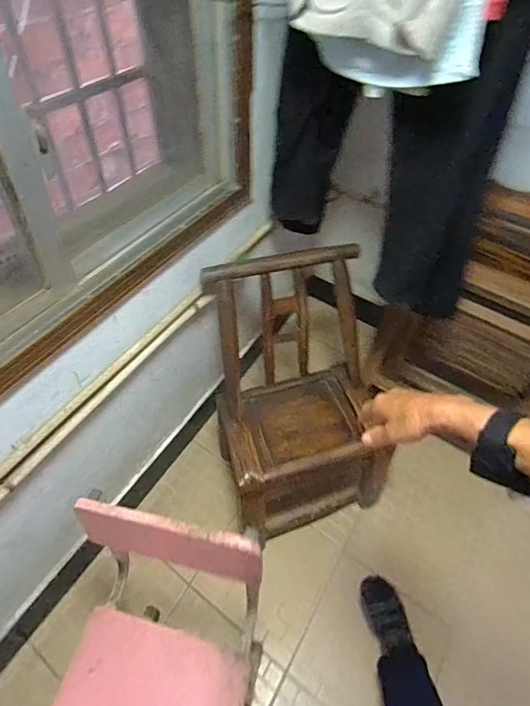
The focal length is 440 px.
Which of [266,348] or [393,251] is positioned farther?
[266,348]

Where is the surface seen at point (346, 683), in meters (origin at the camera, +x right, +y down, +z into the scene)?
(0.199, 0.762, 1.285)

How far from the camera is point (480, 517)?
143.0 cm

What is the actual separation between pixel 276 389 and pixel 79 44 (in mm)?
1005

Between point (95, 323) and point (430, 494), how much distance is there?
3.738ft

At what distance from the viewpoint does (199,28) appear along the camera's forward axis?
2.506ft

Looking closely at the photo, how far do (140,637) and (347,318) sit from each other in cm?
82.6

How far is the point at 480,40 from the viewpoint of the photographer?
1.744 feet

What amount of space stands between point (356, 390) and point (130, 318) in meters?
0.709

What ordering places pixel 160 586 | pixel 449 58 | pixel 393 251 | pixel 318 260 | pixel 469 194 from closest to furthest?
pixel 449 58, pixel 469 194, pixel 393 251, pixel 318 260, pixel 160 586

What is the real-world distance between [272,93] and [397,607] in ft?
4.263

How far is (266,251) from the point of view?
1352mm

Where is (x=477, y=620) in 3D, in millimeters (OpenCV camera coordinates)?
(577, 687, 1396)

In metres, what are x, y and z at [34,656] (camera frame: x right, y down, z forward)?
(-0.562, 0.706, 1.285)

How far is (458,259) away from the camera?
36.58 inches

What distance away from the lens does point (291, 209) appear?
3.987ft

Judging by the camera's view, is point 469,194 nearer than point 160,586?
Yes

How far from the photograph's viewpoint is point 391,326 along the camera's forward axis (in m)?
1.645

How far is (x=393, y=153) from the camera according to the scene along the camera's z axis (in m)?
0.866

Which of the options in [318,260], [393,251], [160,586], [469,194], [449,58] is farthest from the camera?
[160,586]

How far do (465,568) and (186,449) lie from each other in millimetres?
898

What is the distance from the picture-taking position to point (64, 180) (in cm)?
91.8

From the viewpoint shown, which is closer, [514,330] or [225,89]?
[225,89]
